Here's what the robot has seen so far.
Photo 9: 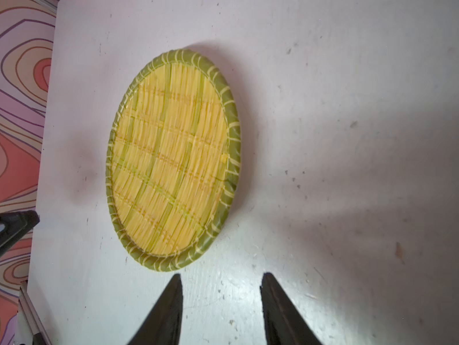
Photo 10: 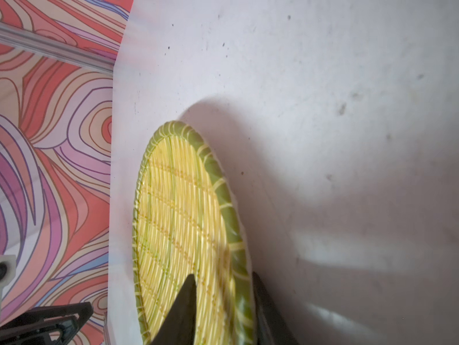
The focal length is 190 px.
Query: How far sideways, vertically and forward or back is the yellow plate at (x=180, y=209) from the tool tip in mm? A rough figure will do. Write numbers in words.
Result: Left: thirty-four millimetres, up: four millimetres, forward: fifty-two millimetres
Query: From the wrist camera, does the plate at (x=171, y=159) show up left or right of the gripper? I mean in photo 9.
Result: Left
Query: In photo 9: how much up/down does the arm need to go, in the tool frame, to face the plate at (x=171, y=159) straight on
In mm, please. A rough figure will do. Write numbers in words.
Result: Up: fifteen millimetres
